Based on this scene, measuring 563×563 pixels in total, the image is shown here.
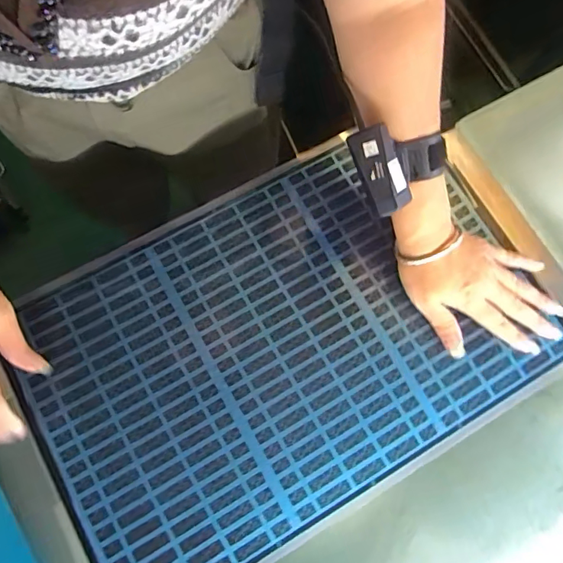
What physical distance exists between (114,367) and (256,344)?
0.137m

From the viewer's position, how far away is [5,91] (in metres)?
0.410

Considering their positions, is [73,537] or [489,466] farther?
[489,466]

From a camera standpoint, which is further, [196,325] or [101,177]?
[101,177]

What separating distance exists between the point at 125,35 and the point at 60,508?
39.4 cm

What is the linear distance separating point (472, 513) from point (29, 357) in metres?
0.423

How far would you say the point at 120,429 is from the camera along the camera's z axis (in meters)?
0.427

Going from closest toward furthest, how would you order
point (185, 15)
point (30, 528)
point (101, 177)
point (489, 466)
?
1. point (185, 15)
2. point (30, 528)
3. point (489, 466)
4. point (101, 177)

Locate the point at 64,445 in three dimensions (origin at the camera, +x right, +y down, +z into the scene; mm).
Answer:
(-198, 150, 419)

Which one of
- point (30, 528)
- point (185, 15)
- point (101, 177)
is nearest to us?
point (185, 15)

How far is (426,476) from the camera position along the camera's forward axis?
46.0 cm

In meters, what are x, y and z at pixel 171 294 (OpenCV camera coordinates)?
(-0.110, 0.013, 0.461)

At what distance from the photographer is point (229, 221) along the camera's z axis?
486mm

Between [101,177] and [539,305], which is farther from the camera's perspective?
[101,177]

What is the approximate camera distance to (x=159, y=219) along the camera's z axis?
986 millimetres

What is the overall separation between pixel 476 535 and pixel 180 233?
0.401m

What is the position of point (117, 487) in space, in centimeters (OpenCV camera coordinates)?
(-14.7, 18.5, 41.6)

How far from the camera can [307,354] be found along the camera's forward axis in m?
0.459

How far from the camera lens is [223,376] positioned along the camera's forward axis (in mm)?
448

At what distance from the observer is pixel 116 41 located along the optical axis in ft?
0.751

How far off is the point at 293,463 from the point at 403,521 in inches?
4.63

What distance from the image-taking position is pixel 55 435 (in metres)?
0.420

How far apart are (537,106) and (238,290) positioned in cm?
43.9
